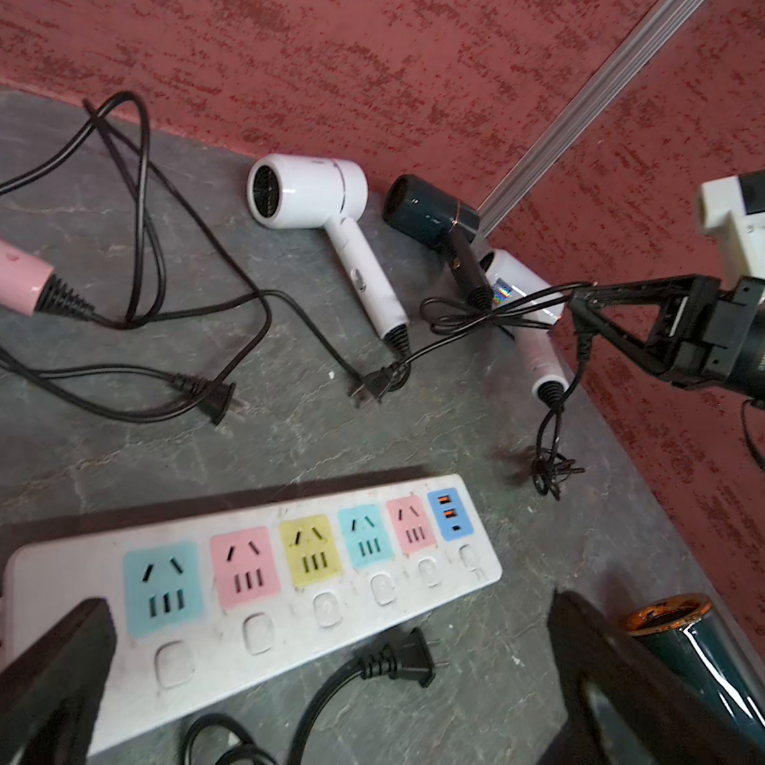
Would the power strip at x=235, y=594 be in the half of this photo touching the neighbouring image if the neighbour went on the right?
no
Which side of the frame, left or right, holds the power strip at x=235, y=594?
left
